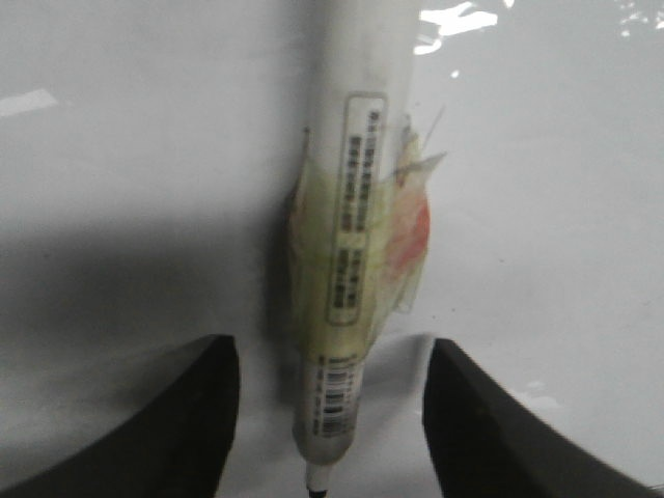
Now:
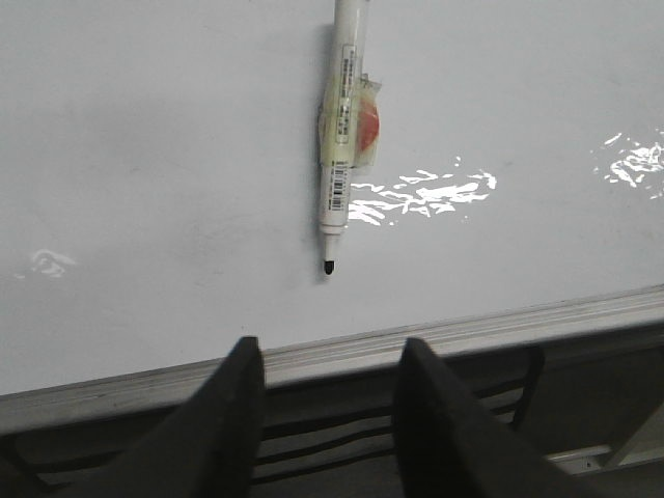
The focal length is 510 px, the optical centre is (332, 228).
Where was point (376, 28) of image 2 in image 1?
out of view
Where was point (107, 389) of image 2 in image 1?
out of view
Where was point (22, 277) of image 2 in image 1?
out of view
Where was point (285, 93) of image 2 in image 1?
[207, 164]
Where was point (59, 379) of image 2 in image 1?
out of view
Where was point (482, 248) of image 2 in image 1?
[604, 418]
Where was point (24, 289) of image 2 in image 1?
out of view
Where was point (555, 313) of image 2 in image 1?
out of view
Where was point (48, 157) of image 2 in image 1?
out of view
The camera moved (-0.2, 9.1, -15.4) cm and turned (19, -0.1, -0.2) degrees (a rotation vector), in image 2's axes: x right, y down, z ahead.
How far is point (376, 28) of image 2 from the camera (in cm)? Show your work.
In image 1: out of view, so can't triangulate
Estimated depth ~ 26.0 cm
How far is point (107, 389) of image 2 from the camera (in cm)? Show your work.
In image 1: out of view, so can't triangulate
Estimated depth ~ 26.8 cm
